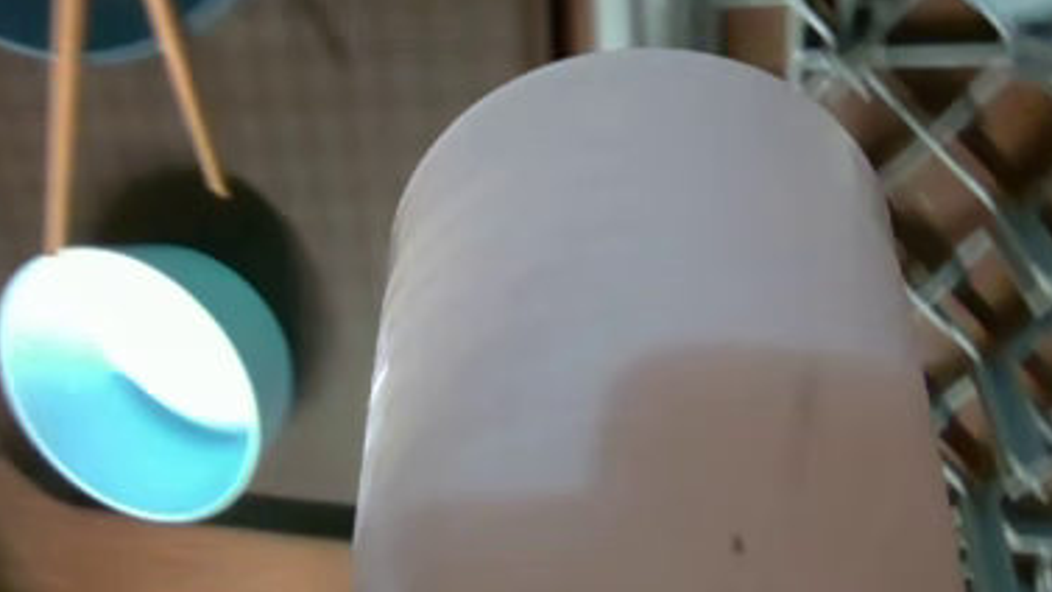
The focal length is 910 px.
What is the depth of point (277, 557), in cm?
44.7
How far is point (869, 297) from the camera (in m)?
0.092
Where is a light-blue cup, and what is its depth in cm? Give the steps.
Pixel: (140, 336)
Endpoints: (4, 383), (291, 383)
Apparent span = 291 − 4 = 287 px
Physical span ≈ 12.2 cm
Depth = focal length × physical span / apparent span = 910 × 12.2 / 287 = 38.7 cm
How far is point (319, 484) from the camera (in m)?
0.419
